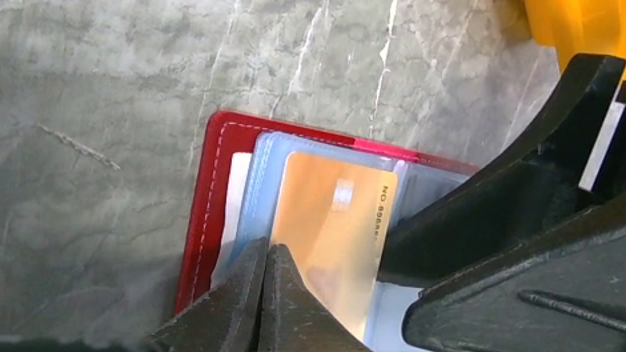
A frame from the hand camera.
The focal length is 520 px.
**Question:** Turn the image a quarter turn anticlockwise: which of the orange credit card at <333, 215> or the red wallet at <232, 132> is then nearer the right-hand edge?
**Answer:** the orange credit card

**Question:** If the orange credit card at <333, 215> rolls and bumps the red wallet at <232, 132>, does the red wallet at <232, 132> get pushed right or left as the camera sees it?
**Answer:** left

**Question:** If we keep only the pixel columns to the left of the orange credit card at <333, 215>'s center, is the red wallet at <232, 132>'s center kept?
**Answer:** yes

